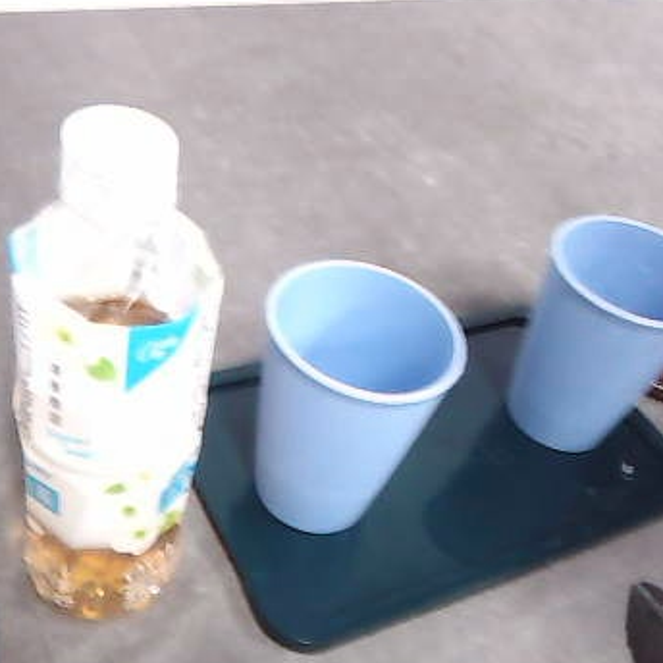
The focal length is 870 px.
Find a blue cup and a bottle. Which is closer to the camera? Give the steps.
Blue cup: at (365, 355), depth: about 40.4 cm
Bottle: at (116, 276), depth: about 25.8 cm
Depths: 25.8 < 40.4
Answer: bottle
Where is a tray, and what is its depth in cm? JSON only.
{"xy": [480, 507], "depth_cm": 44.3}
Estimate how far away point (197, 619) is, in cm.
37.4
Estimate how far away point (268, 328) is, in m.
0.343
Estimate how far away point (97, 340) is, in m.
0.248
